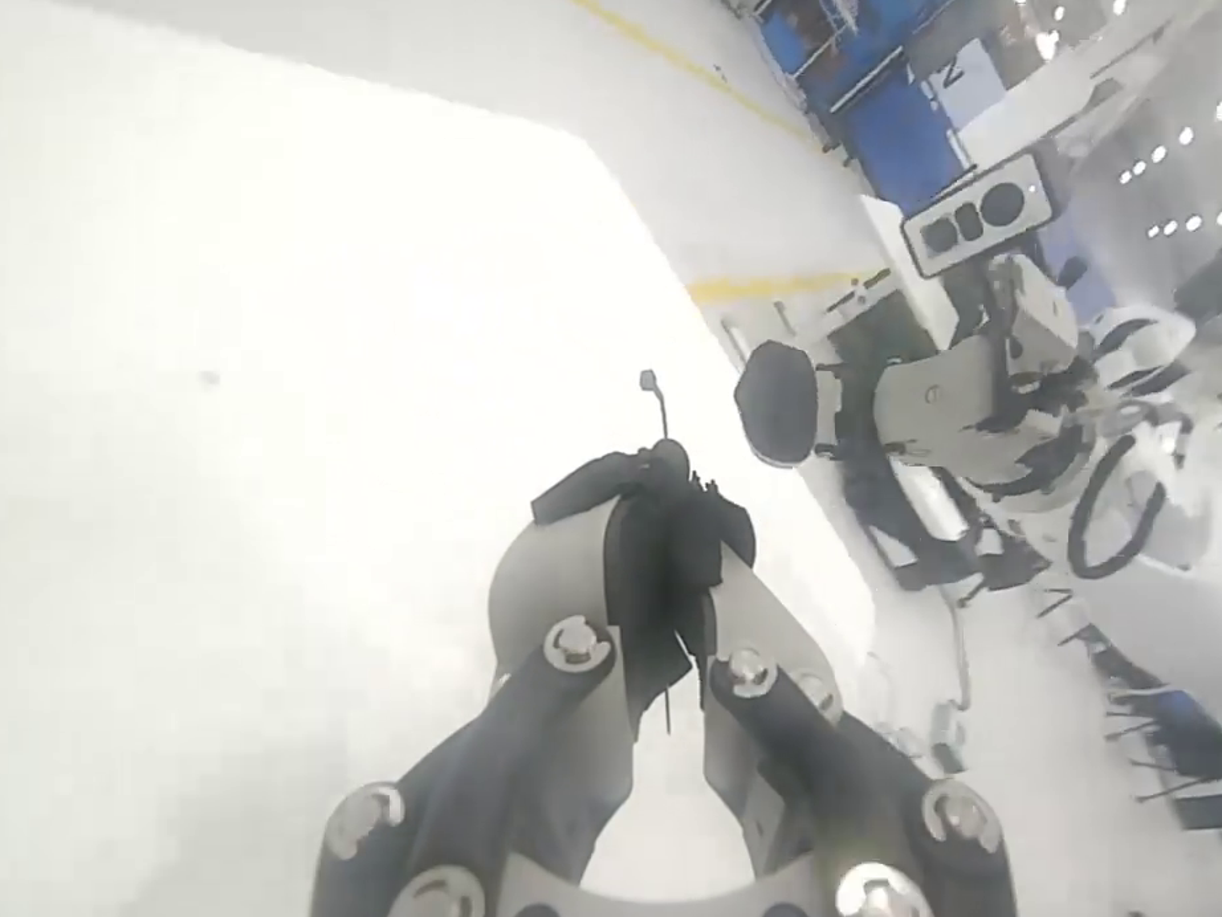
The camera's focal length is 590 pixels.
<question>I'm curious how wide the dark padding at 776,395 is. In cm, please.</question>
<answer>3.9 cm.</answer>
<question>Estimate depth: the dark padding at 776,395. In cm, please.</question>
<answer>28.0 cm.</answer>
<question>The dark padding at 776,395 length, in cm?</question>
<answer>5.9 cm.</answer>
